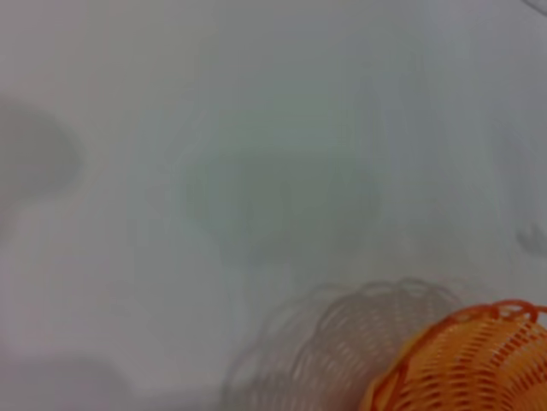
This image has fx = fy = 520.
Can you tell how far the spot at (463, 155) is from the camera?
about 36.6 centimeters

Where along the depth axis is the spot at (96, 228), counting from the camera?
about 21.2 centimeters

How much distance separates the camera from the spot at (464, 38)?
about 40.2 centimeters

